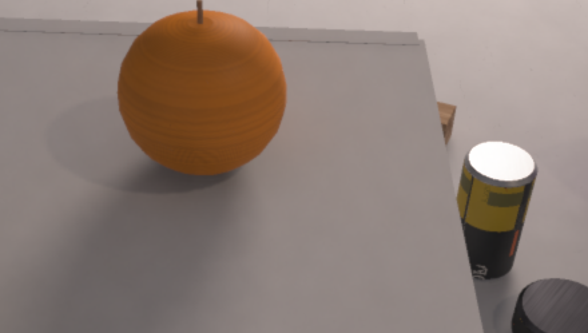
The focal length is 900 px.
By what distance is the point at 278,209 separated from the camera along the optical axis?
1.300 feet

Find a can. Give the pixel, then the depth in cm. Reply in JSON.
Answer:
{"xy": [495, 205], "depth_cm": 80.4}

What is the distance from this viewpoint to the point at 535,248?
904 millimetres

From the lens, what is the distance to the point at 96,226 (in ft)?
1.255

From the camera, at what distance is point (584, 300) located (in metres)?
0.798

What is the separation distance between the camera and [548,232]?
92.5 cm

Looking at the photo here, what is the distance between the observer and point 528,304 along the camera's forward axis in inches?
31.14

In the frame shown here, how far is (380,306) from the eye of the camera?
350 millimetres

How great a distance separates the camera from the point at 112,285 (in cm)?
35.5
